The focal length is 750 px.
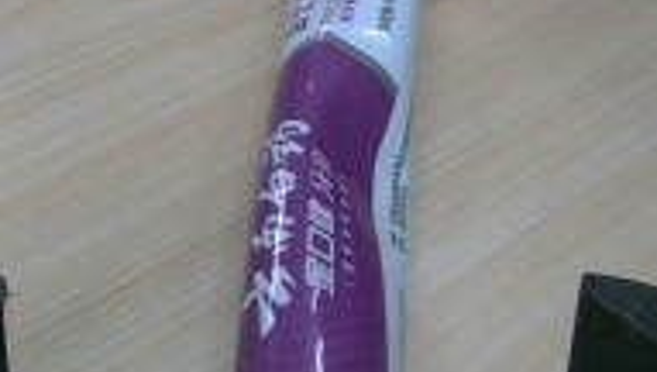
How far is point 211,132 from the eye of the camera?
196 mm

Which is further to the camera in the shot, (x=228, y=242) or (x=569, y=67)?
(x=569, y=67)

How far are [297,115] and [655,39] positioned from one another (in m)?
0.133

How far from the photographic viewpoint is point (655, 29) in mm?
249

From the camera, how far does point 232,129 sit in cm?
19.7

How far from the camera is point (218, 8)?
0.231 metres

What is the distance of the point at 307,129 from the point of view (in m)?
0.164

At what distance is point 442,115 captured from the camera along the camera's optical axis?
0.692 ft

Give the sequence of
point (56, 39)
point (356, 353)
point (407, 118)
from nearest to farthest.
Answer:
point (356, 353) → point (407, 118) → point (56, 39)

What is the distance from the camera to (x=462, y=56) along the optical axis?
22.9cm

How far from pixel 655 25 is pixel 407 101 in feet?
0.353

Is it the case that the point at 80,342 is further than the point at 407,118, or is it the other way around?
the point at 407,118

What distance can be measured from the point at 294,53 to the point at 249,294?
7.3cm

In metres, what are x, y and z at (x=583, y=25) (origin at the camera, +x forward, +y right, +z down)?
(0.246, 0.076, -0.048)

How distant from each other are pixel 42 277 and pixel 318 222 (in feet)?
0.210

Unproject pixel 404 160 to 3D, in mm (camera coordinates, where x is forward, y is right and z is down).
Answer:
(179, 17, -6)

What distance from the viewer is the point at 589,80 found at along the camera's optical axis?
0.228 m

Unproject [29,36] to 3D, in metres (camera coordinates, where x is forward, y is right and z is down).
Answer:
(0.212, -0.087, -0.043)

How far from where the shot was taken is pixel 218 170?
0.615ft

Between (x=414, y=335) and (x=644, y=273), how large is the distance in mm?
60

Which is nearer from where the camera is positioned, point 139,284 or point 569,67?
point 139,284

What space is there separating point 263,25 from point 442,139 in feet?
0.214

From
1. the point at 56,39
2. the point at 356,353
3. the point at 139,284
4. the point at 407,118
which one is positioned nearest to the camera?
the point at 356,353
